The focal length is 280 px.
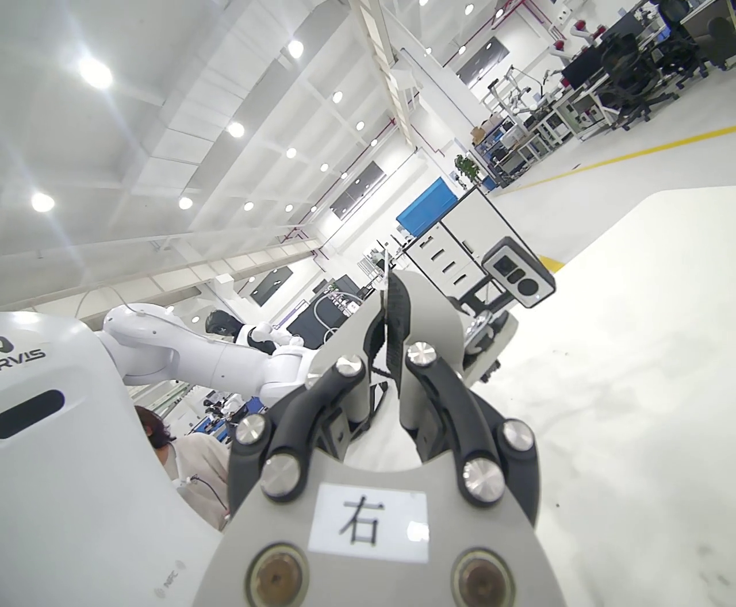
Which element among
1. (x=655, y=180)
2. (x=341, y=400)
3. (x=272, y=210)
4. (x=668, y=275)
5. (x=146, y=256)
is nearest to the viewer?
(x=341, y=400)

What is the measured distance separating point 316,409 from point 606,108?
510.7cm

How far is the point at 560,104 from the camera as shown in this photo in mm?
4106

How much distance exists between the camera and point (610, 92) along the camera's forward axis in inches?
124.69

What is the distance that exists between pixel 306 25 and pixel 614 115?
415.7cm

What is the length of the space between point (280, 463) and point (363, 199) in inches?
237.93

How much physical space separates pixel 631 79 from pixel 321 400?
4948 mm

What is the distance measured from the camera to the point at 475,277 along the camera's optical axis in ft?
6.915

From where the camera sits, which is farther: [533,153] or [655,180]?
[533,153]

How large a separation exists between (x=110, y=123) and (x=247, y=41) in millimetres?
1634

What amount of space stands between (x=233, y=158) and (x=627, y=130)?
5.122 metres

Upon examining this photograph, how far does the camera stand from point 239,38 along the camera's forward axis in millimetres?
2642

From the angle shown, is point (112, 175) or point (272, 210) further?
point (272, 210)

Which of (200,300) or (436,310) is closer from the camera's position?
(436,310)

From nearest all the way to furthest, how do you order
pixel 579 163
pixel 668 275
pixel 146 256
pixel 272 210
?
pixel 668 275
pixel 579 163
pixel 146 256
pixel 272 210

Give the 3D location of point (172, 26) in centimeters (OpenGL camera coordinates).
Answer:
(-182.8, 241.2, -225.0)

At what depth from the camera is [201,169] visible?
3613 millimetres

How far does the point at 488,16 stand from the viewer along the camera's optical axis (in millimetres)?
5159

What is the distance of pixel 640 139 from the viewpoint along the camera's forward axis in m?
2.534

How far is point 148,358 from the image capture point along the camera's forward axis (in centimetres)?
44.9

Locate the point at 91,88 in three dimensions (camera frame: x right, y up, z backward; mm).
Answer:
(-2505, 1790, -2140)

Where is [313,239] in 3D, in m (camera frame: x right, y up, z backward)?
(-1.280, 1.126, -6.193)

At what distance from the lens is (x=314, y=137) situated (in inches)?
193.18
